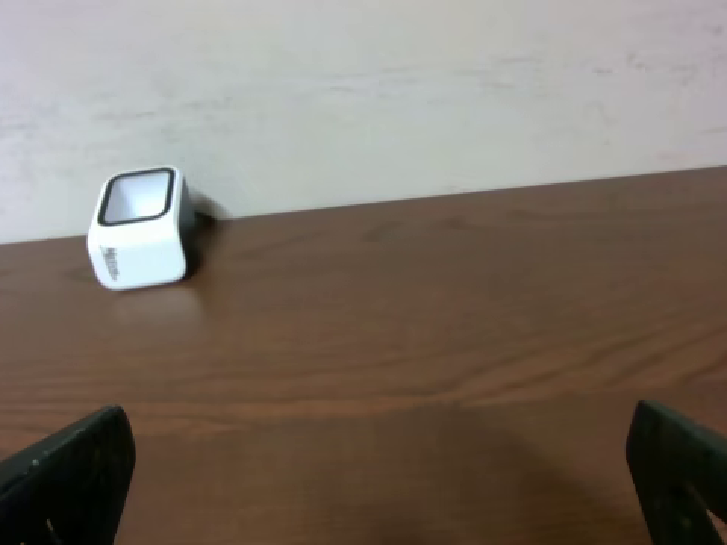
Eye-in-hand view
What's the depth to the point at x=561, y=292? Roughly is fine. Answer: 400 millimeters
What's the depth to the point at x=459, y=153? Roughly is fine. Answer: 571 millimeters
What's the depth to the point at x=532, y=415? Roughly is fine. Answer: 298 millimeters
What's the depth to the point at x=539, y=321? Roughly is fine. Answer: 371 millimeters
